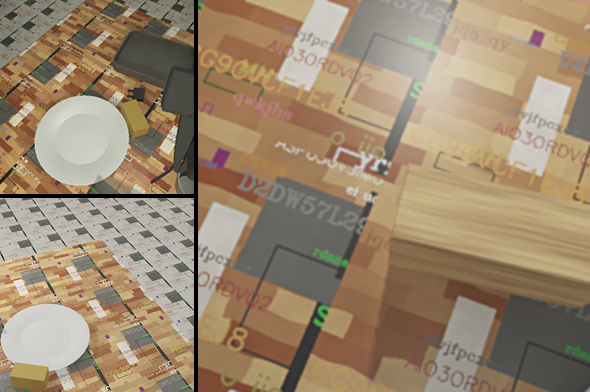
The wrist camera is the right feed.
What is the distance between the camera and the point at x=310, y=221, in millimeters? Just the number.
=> 366
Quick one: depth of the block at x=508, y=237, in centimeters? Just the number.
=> 28.8
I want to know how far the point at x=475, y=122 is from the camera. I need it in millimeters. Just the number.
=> 403
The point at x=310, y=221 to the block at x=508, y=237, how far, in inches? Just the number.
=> 6.2
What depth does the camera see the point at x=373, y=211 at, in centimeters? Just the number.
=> 37.1
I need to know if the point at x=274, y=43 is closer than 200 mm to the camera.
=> No
